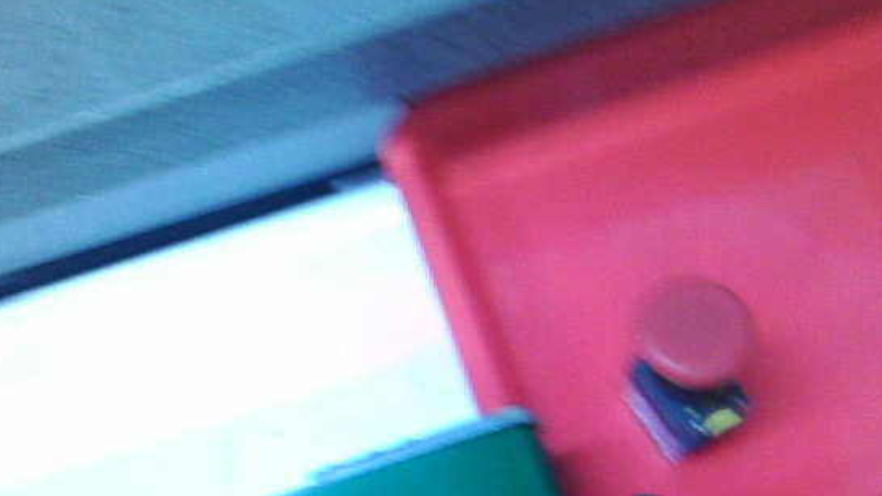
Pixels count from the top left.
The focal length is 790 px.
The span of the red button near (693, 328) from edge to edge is 1.5 in.
